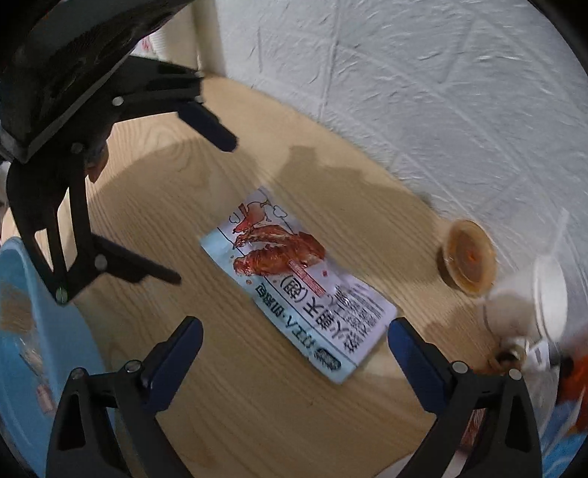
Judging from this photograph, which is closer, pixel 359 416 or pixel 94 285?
pixel 359 416

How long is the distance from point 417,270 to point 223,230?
168 mm

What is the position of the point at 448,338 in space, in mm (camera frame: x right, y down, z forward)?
(134, 83, 151)

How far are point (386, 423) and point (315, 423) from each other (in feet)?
0.188

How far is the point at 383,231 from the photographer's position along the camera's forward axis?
0.188 metres

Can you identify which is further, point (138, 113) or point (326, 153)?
point (326, 153)

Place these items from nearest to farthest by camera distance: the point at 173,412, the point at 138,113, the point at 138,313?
the point at 138,113 → the point at 173,412 → the point at 138,313

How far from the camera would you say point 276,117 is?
0.240m

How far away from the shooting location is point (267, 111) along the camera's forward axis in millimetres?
245

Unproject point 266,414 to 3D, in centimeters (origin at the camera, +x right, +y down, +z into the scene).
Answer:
(-1.9, 12.4, 12.7)

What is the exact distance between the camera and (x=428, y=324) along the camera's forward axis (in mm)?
157

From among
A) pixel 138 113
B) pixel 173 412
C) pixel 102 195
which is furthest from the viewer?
pixel 102 195

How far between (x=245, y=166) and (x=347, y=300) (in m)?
0.152

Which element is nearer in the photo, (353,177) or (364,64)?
(364,64)

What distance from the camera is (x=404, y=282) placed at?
170mm

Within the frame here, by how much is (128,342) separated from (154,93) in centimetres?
18.8

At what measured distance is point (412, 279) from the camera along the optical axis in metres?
0.172

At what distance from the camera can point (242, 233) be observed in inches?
7.15

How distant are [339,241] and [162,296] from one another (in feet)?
0.495

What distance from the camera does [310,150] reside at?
0.724ft

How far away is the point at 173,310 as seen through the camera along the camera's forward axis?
6.07 inches

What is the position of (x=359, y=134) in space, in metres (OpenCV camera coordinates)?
(0.057, -0.091, 0.177)

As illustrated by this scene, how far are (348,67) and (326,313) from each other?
0.600 ft
